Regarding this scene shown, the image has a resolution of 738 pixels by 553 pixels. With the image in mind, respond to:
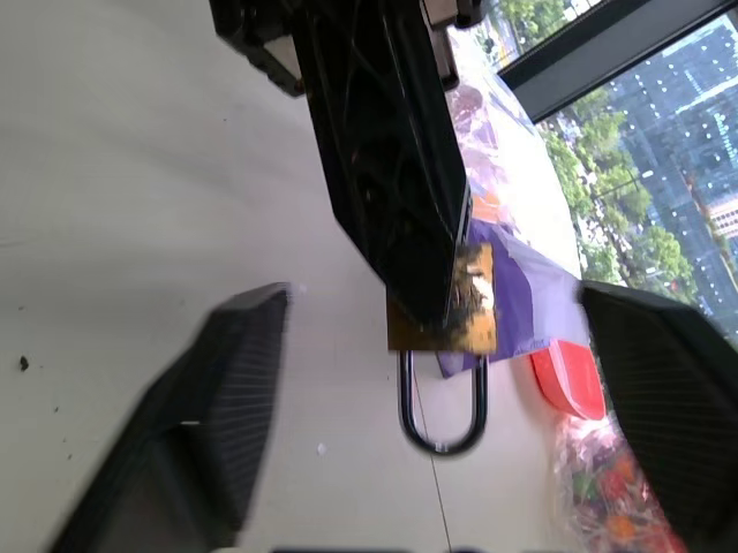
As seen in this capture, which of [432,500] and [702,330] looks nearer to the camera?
[702,330]

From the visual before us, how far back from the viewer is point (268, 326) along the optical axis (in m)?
0.088

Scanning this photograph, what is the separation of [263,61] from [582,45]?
0.925 metres

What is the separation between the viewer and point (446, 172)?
0.314 feet

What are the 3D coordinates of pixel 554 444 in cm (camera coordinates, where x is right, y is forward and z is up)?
(18.4, 43.5, -16.2)

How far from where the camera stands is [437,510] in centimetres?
27.9

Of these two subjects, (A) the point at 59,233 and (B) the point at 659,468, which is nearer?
(B) the point at 659,468

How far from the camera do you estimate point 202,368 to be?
68 mm

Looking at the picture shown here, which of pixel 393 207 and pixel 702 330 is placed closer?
pixel 702 330

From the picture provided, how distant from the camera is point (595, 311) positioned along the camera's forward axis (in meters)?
0.092

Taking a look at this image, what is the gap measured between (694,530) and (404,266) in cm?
6.8

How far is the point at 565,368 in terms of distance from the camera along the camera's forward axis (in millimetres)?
416

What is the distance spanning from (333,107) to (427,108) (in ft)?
0.067

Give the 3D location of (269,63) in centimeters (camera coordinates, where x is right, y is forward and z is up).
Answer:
(-2.6, 12.7, 6.0)

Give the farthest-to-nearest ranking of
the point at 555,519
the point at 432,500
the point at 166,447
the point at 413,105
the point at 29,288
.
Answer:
1. the point at 555,519
2. the point at 432,500
3. the point at 29,288
4. the point at 413,105
5. the point at 166,447

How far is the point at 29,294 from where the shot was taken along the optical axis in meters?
0.165

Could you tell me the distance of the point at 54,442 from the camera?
15.2 centimetres

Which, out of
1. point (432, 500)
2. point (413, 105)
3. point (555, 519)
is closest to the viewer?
point (413, 105)

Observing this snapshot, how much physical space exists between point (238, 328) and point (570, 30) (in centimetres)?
99.4

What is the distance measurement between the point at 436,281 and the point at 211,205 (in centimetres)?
18.1

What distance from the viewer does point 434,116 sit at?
94 millimetres

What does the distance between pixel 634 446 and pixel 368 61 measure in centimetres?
9.0

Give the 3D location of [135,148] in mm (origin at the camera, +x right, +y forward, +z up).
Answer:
(-115, 229, 65)
